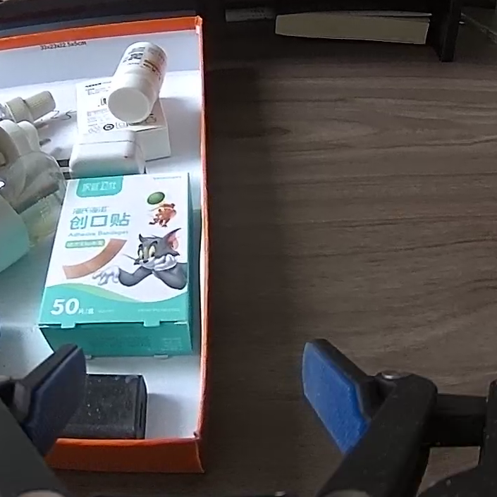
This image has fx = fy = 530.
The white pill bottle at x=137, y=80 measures 1.2 inches across.
